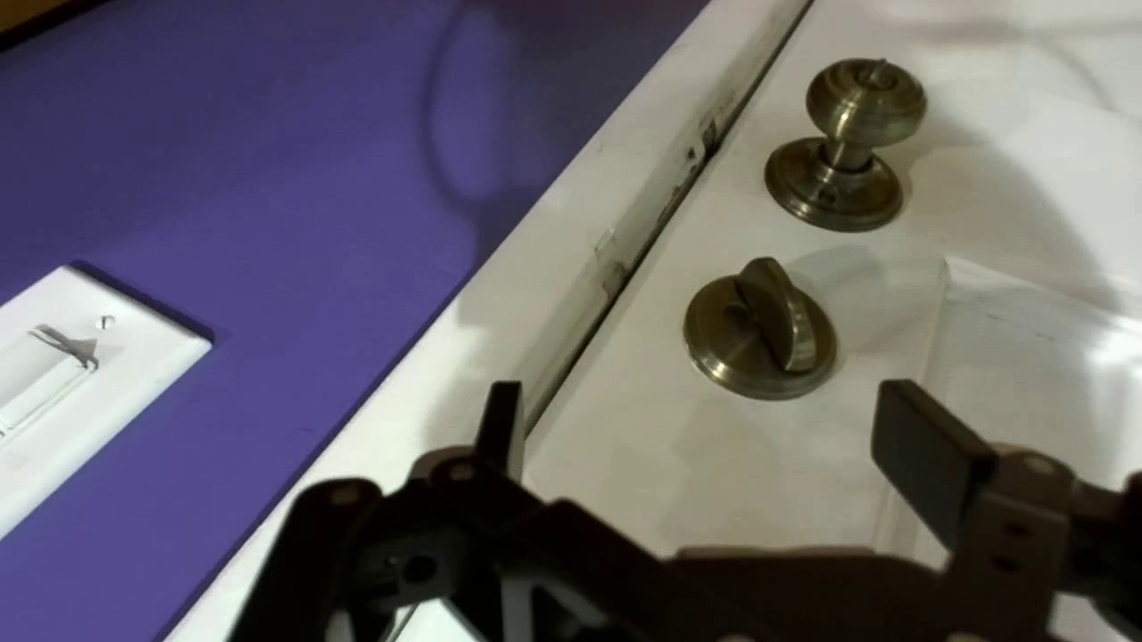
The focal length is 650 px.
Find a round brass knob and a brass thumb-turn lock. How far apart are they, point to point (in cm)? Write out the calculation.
Round brass knob: at (848, 144), depth ~ 29.7 cm
Brass thumb-turn lock: at (763, 331), depth ~ 26.2 cm
Offset in the image plane ~ 9.8 cm
Depth offset = 29.7 - 26.2 = 3.5 cm
Straight-line distance = sqrt(offset in the image plane**2 + depth offset**2) = sqrt(9.8**2 + 3.5**2) = 10.4 cm
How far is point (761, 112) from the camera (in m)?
0.370
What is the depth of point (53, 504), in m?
0.221
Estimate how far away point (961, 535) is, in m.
0.090
